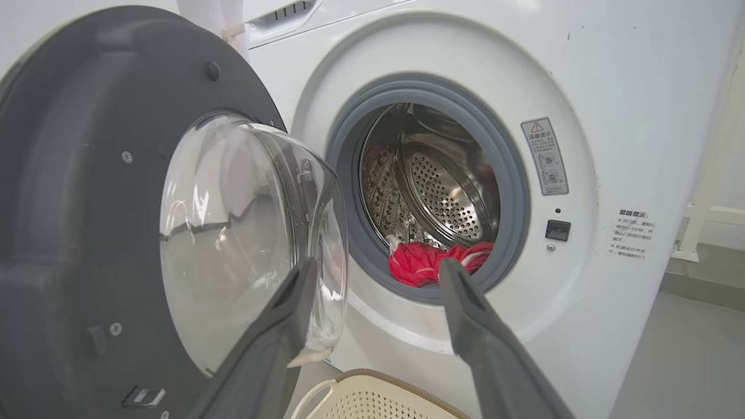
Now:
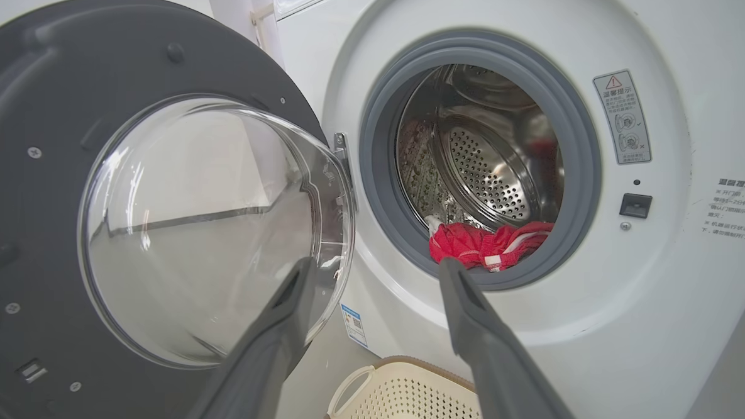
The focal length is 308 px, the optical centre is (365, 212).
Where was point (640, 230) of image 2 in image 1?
[562, 251]
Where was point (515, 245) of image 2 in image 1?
[465, 262]
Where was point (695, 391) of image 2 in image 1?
[614, 391]
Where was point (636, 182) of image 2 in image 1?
[557, 210]
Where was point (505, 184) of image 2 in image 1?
[461, 206]
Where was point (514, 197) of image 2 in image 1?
[469, 218]
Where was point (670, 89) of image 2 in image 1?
[579, 136]
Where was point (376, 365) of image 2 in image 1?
[338, 379]
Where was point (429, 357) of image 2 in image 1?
[389, 370]
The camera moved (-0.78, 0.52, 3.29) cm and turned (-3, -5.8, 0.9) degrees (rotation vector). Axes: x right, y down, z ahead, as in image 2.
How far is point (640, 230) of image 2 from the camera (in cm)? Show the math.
In image 1: (562, 251)
Lens distortion: too large to triangulate
Estimated depth: about 27.8 cm
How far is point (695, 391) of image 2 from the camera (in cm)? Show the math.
In image 1: (614, 391)
Lens distortion: too large to triangulate
Estimated depth: about 27.3 cm
